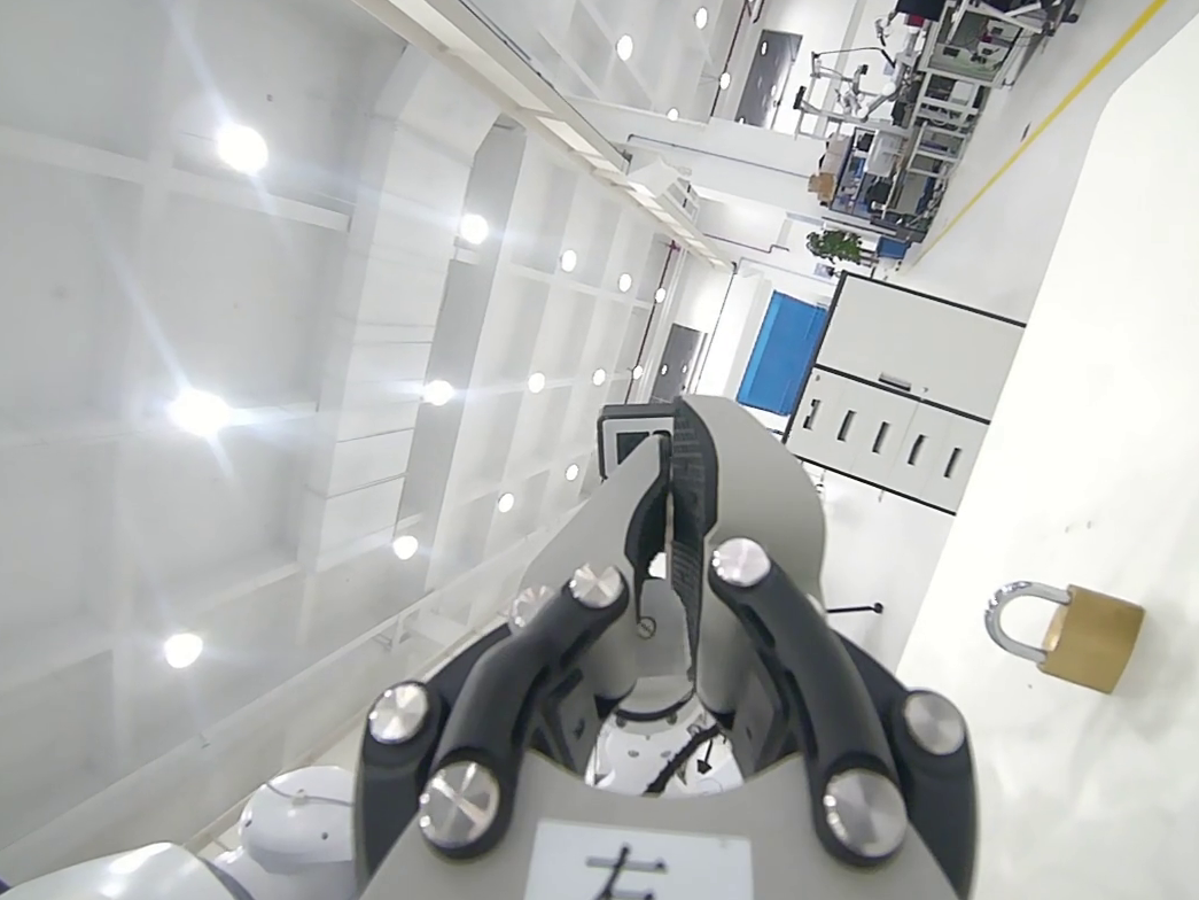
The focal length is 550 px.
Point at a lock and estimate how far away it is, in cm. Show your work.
Location: (1072, 633)
Opposite edges: (1046, 673), (1073, 585)
Size in the image = sqrt((1073 - 1046)**2 + (673 - 585)**2) = 92 px
True size ~ 4.3 cm
Distance from the camera = focal length * true size / size in the image = 550 * 4.3 / 92 = 25.7 cm
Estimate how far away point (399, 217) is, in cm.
332.9
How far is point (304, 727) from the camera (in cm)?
387.9
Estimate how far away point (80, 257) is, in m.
2.123
